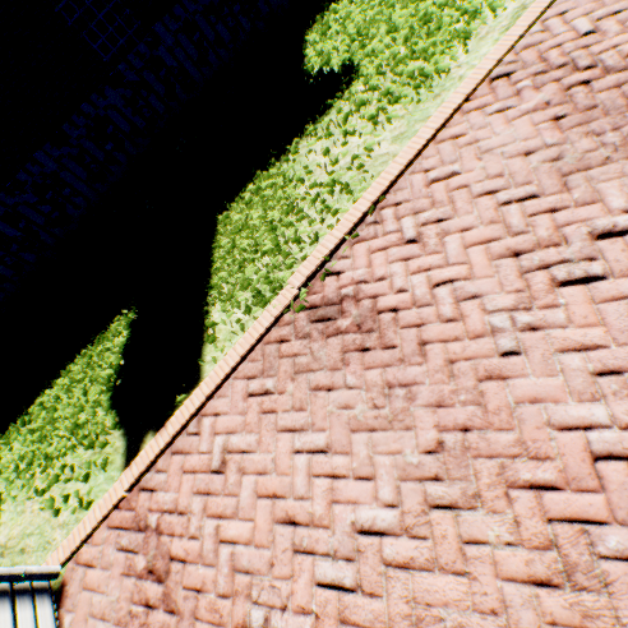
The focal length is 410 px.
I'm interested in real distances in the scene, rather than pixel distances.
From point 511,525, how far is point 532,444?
487 millimetres

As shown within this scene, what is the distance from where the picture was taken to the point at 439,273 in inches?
135

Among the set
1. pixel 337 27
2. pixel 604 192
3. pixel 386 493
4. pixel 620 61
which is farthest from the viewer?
pixel 337 27

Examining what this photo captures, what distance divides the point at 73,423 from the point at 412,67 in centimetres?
561

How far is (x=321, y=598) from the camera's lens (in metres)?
2.75

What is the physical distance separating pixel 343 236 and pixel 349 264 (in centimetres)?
31

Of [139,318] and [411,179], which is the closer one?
[411,179]

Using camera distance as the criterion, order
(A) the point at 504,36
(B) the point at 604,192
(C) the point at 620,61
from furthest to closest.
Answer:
(A) the point at 504,36
(C) the point at 620,61
(B) the point at 604,192

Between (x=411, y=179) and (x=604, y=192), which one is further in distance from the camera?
(x=411, y=179)

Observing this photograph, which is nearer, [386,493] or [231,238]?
[386,493]

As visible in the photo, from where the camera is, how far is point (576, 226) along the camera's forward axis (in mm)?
3076

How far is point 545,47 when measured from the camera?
4.03 m

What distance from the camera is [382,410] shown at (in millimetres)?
3129

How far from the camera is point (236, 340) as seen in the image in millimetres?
4158

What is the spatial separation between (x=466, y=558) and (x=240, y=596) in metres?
1.62

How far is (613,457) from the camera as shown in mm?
2389

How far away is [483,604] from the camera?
93.1 inches

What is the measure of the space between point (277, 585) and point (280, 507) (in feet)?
1.60

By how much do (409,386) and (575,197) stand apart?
1.94 meters

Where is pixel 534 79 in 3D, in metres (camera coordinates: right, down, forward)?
(2.10, -2.25, 3.90)

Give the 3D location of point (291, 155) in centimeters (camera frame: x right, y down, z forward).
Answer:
(-29, -201, 507)

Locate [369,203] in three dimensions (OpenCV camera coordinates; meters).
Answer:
(0.55, -1.11, 4.06)

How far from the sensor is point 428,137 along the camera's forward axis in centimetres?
411
